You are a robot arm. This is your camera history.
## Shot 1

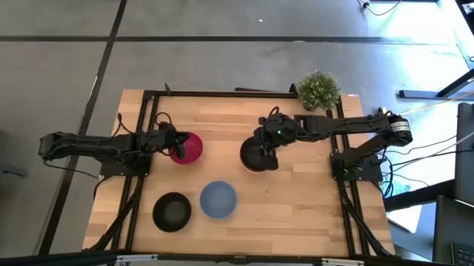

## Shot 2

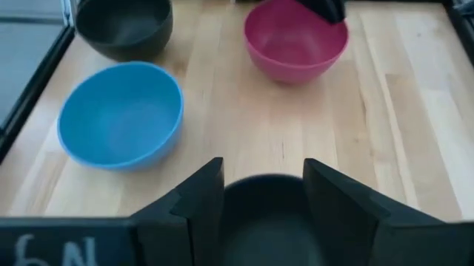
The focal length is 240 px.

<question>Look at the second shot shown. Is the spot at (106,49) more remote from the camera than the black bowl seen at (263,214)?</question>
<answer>yes</answer>
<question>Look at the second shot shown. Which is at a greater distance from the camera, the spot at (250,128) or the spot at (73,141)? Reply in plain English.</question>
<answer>From the camera's viewpoint, the farther of the spot at (250,128) and the spot at (73,141) is the spot at (250,128).</answer>
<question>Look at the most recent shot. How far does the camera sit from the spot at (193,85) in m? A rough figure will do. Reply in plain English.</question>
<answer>Relative to the camera, the spot at (193,85) sits at a depth of 0.39 m.</answer>
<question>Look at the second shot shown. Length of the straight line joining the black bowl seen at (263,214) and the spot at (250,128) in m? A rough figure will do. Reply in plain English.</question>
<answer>The spot at (250,128) lies at a distance from the black bowl seen at (263,214) of about 0.13 m.</answer>
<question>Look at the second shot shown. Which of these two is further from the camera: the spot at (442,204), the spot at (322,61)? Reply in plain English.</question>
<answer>Of the spot at (442,204) and the spot at (322,61), the camera is farther from the spot at (322,61).</answer>
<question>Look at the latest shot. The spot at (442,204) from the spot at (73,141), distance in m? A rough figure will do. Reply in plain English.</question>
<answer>The Euclidean distance from the spot at (442,204) to the spot at (73,141) measures 0.46 m.</answer>
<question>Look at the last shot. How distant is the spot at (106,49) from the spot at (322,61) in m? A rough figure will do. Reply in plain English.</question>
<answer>As the crow flies, the spot at (322,61) to the spot at (106,49) is 0.33 m.</answer>
